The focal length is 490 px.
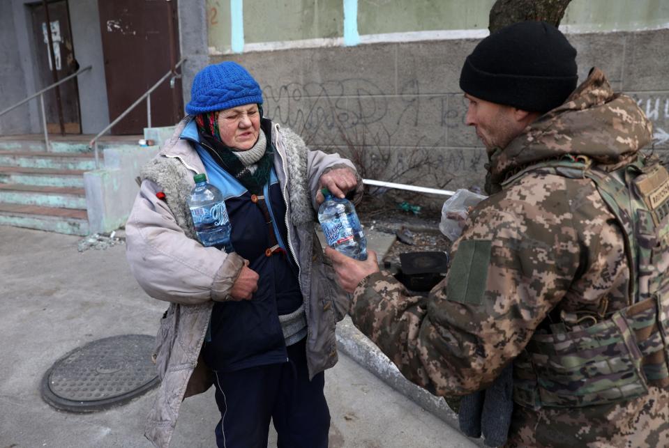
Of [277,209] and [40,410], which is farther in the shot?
[40,410]

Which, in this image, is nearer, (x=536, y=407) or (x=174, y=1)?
(x=536, y=407)

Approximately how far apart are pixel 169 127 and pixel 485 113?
232 inches

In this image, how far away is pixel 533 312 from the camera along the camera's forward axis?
1128mm

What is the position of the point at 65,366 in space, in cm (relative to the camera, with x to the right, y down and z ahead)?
(-174, 93, 321)

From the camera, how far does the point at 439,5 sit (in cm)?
547

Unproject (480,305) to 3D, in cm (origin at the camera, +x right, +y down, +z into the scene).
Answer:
(34, 19, 114)

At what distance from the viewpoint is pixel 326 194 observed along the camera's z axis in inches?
75.8

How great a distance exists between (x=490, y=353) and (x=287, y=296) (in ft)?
3.41

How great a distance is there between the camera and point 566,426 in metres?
1.24

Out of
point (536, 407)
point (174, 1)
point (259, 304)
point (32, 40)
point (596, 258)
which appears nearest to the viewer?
point (596, 258)

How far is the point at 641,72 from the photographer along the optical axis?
4.96 meters

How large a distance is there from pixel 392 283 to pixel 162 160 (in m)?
0.99

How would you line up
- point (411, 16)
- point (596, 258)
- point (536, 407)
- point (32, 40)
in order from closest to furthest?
1. point (596, 258)
2. point (536, 407)
3. point (411, 16)
4. point (32, 40)

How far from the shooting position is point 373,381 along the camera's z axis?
312 centimetres

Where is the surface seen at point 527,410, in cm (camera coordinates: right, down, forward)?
(52, 50, 133)

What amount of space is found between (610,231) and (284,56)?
18.7 ft

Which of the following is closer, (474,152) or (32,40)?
(474,152)

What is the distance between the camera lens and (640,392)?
116 cm

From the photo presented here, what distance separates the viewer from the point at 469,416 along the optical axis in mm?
1475

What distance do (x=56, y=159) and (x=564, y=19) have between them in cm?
641

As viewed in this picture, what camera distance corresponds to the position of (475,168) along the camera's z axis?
572 centimetres

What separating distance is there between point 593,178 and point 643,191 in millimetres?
148
